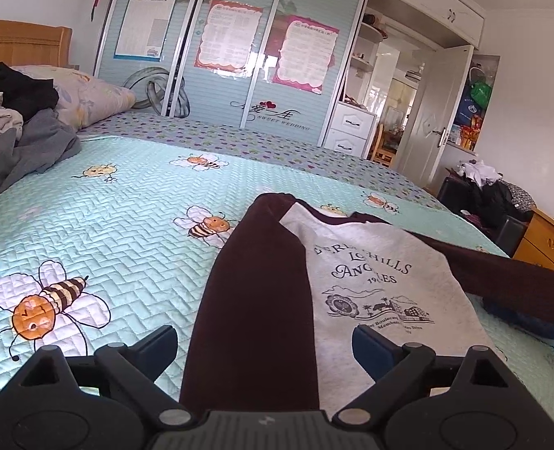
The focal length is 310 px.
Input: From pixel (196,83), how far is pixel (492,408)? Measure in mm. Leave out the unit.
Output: 2677
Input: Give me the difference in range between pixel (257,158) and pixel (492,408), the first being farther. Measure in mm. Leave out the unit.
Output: 1060
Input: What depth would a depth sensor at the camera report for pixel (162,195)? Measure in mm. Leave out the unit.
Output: 592
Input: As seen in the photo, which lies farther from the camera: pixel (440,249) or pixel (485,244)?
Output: pixel (485,244)
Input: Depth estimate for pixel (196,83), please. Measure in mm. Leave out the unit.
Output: 2310
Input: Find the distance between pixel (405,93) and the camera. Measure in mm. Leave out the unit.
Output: 3380
